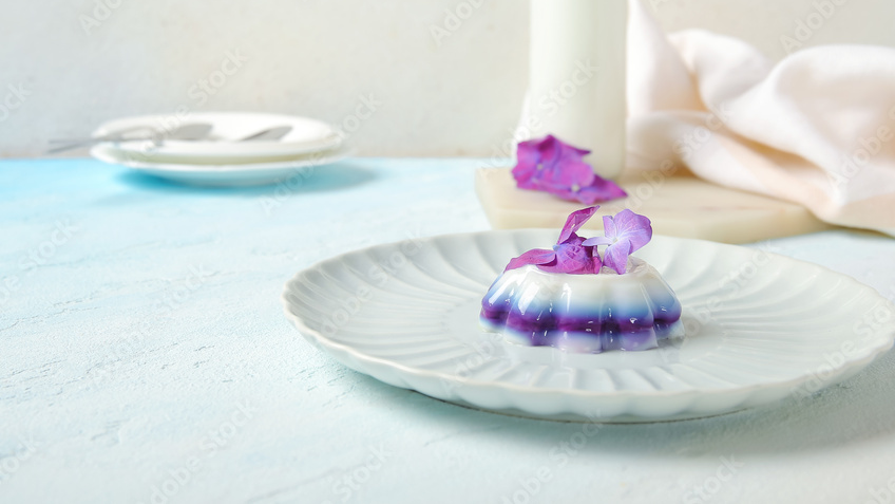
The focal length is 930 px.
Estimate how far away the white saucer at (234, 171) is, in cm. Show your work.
Edge pixels: (92, 154), (346, 156)
Real span across the view ≈ 27.2 cm
Span in the image = sqrt((346 - 92)^2 + (156 - 154)^2) = 254 px
Distance = focal length * real span / span in the image = 930 * 27.2 / 254 = 99.6 cm
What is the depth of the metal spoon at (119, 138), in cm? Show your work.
Edge pixels: (48, 144), (211, 130)
Real span across the view ≈ 18.8 cm
Span in the image = sqrt((211 - 48)^2 + (144 - 130)^2) = 164 px
Distance = focal length * real span / span in the image = 930 * 18.8 / 164 = 106.6 cm
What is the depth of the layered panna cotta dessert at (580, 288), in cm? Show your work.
Edge pixels: (481, 305), (680, 305)
Real span across the view ≈ 10.7 cm
Span in the image = 680 - 481 = 199 px
Distance = focal length * real span / span in the image = 930 * 10.7 / 199 = 50.0 cm
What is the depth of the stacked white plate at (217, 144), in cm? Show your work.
Edge pixels: (90, 149), (345, 149)
Real span across the view ≈ 27.1 cm
Span in the image = 345 - 90 = 255 px
Distance = focal length * real span / span in the image = 930 * 27.1 / 255 = 98.8 cm
